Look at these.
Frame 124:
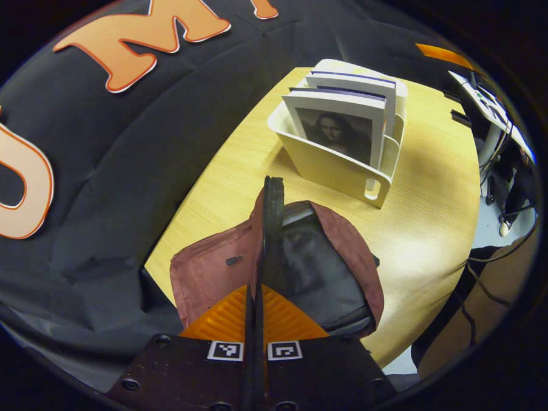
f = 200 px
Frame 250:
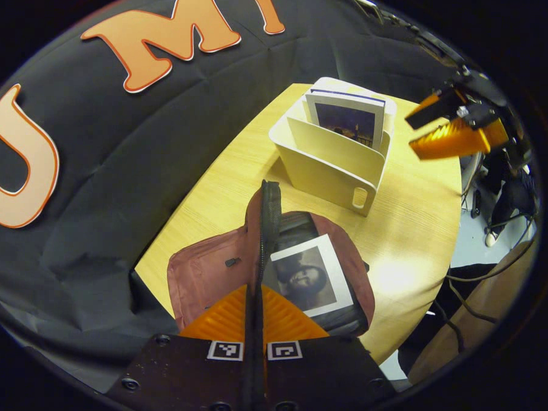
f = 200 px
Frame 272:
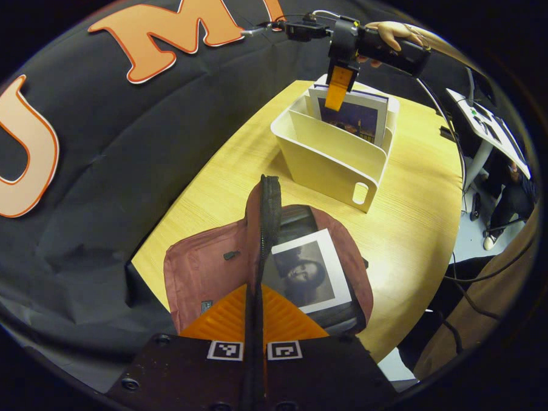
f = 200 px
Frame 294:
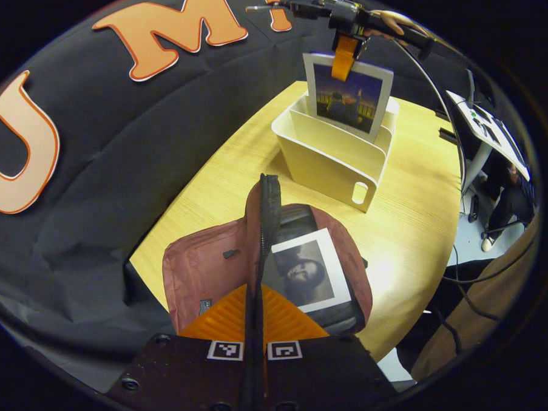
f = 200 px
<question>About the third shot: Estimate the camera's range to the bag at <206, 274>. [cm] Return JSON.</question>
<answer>{"answer_cm": 33.3}</answer>
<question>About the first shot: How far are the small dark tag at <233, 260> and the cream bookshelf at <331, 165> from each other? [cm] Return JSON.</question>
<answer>{"answer_cm": 26.4}</answer>
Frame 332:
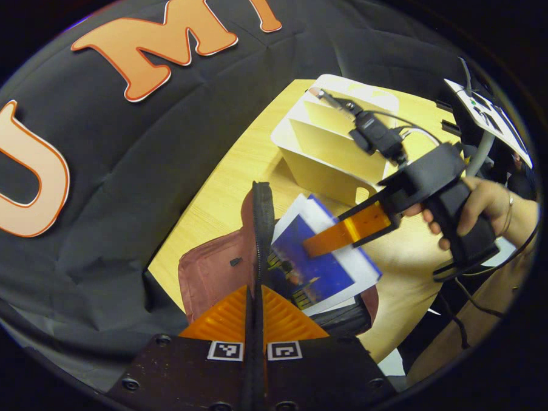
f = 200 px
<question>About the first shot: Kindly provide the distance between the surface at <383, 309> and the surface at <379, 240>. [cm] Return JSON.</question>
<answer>{"answer_cm": 16.4}</answer>
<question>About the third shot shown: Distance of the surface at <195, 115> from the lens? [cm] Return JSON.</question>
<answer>{"answer_cm": 42.9}</answer>
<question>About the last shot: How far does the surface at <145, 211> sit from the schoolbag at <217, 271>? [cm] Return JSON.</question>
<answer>{"answer_cm": 27.6}</answer>
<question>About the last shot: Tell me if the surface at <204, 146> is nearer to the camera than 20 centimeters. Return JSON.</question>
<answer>{"answer": false}</answer>
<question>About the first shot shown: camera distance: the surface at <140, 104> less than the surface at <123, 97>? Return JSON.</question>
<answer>{"answer": false}</answer>
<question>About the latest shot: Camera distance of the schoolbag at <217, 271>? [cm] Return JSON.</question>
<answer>{"answer_cm": 37.0}</answer>
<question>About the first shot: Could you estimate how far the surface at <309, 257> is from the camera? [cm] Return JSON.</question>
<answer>{"answer_cm": 37.0}</answer>
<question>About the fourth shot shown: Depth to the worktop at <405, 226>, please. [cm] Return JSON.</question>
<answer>{"answer_cm": 39.2}</answer>
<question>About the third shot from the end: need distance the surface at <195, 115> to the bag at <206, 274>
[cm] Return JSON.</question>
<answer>{"answer_cm": 44.1}</answer>
